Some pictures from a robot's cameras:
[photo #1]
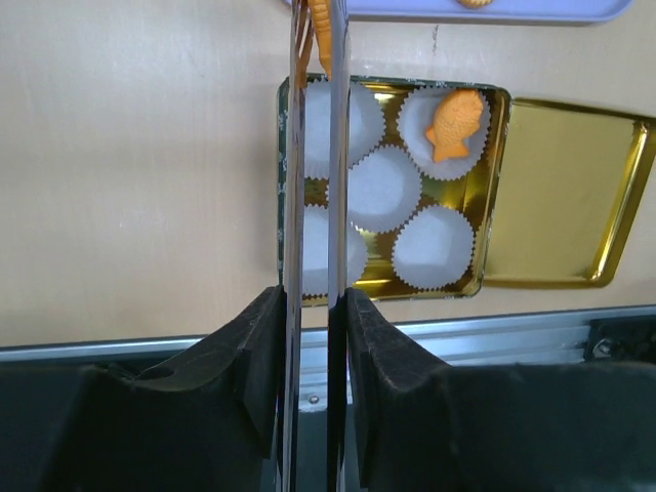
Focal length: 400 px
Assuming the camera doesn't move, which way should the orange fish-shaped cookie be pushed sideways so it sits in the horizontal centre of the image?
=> Left.
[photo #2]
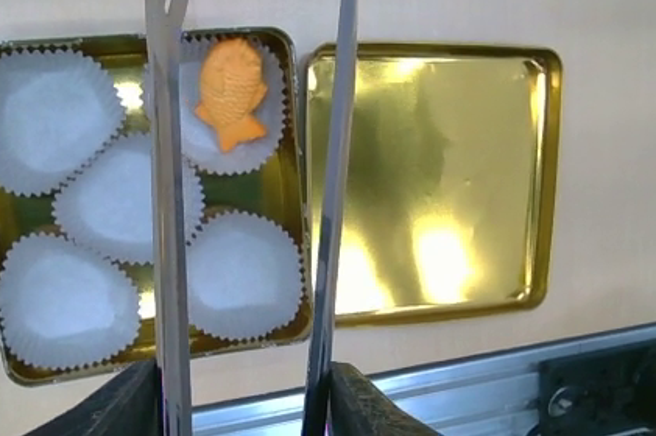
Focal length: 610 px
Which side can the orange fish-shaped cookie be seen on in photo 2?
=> Left.
